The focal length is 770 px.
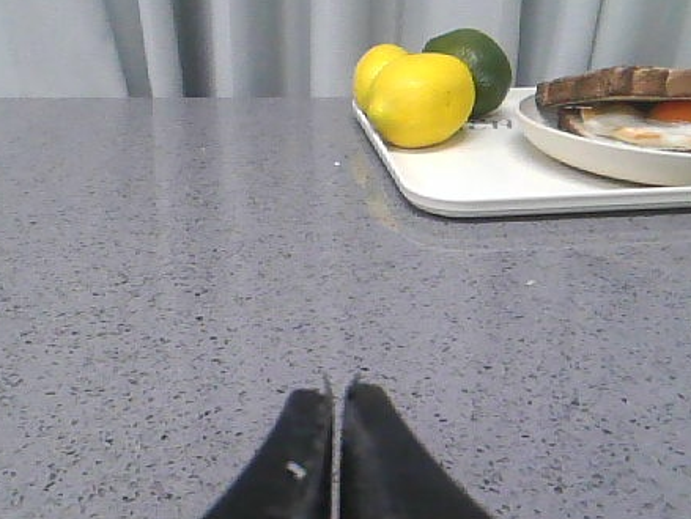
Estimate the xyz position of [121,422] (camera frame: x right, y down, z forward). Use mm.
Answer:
(-73, 53, 251)

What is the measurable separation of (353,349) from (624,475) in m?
0.10

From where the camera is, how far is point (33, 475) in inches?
8.96

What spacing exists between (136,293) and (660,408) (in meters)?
0.21

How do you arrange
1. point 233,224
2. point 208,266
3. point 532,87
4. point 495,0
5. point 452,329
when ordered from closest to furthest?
1. point 452,329
2. point 208,266
3. point 233,224
4. point 495,0
5. point 532,87

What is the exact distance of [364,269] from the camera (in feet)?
1.17

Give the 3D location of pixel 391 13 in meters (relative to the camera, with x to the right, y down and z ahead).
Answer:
(0.042, -0.229, 0.720)

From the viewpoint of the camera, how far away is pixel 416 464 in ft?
0.29

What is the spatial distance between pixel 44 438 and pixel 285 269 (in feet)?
0.47

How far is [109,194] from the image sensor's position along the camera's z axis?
1.487 ft

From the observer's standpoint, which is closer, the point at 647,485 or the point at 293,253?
the point at 647,485

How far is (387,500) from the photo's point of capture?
8.1 cm

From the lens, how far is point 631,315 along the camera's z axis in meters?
0.31

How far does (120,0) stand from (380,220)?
39.4 cm

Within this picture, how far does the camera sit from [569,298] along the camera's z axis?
1.079ft

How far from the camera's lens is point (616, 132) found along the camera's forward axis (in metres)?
0.49

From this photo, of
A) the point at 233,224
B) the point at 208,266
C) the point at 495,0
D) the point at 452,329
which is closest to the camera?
the point at 452,329

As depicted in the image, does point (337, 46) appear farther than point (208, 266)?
Yes

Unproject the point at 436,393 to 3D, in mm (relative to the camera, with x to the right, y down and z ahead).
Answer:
(31, 46, 262)

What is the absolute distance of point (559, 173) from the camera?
49.1cm

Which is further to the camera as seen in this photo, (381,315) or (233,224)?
(233,224)

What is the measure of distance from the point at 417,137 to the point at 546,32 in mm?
268

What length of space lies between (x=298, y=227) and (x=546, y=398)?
18.5 cm
